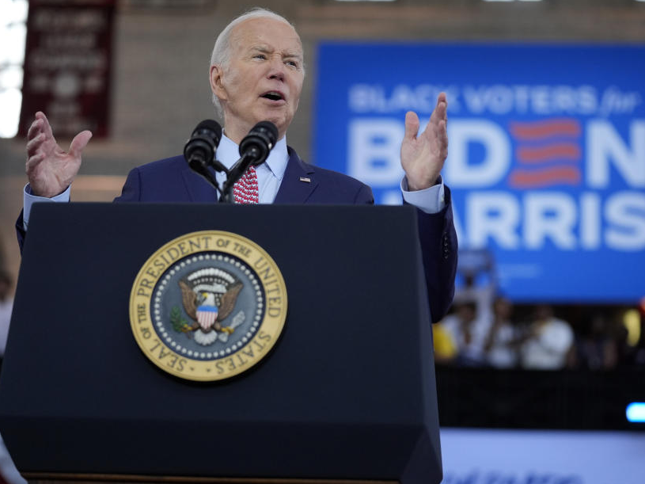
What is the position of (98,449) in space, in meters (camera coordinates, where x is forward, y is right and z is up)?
(2.41, -0.26, -0.24)

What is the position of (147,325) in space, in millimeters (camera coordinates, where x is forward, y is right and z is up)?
(2407, -202, -96)

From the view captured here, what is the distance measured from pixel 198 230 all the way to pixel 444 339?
37.5 feet

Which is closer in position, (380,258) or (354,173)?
(380,258)

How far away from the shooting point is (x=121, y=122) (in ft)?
82.1

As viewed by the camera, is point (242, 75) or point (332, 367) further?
point (242, 75)

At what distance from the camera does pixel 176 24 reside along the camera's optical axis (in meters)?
25.3

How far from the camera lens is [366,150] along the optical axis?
22.1m

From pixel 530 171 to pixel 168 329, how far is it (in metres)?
19.7

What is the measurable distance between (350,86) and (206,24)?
340cm

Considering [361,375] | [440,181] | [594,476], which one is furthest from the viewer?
[594,476]

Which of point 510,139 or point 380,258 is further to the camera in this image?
point 510,139

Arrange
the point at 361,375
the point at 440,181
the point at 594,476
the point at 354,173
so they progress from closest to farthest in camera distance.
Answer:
the point at 361,375 < the point at 440,181 < the point at 594,476 < the point at 354,173

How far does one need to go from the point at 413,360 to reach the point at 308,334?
0.13m

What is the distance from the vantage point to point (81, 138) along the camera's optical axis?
11.1 feet

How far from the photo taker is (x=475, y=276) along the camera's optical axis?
20.3m

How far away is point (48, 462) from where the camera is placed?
2.43m

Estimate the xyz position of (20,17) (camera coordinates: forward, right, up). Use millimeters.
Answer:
(25366, -3686, 2731)

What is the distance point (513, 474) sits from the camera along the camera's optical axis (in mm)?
10752

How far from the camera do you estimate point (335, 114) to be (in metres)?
22.5

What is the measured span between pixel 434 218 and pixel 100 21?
72.2ft

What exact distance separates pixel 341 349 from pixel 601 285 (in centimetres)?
1918

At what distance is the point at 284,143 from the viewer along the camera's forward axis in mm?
3676
